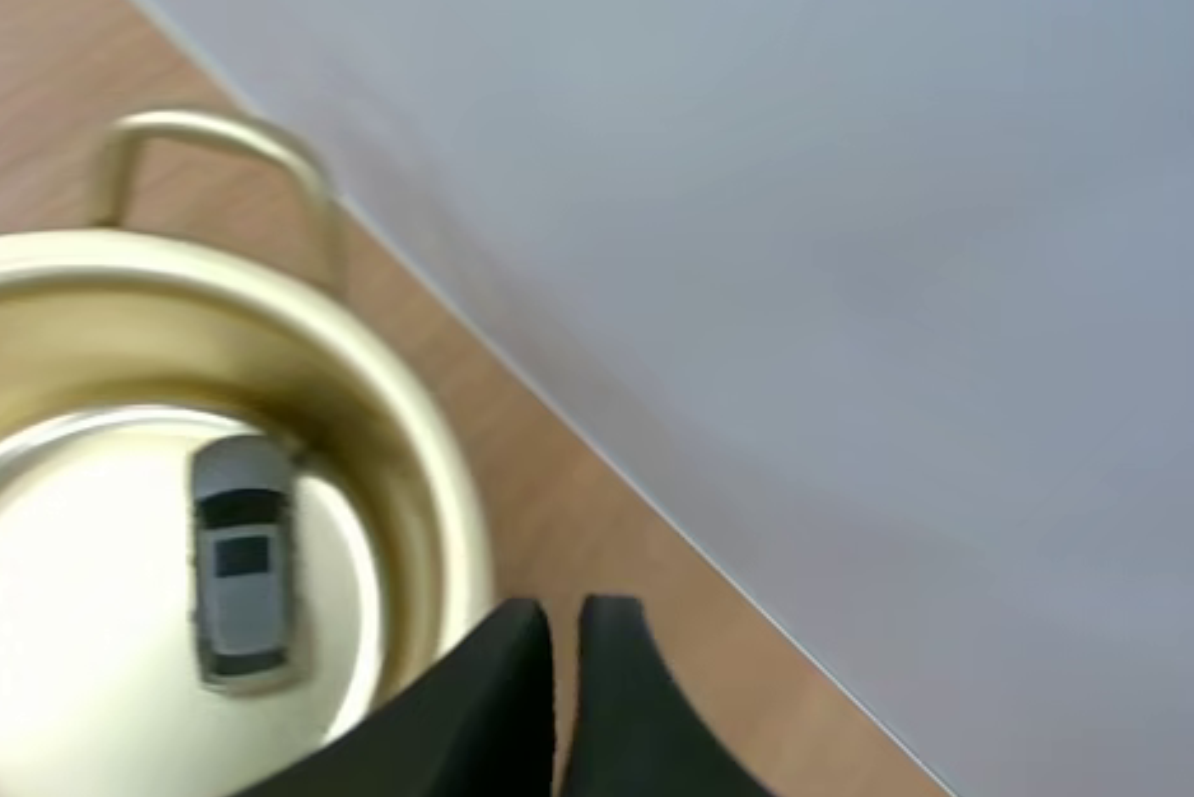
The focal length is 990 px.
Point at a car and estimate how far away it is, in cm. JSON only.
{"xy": [243, 474], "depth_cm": 24.9}
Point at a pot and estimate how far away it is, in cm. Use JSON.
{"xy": [49, 373], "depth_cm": 22.9}
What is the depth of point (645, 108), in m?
0.183
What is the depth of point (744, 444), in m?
0.239
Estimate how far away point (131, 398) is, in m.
0.258
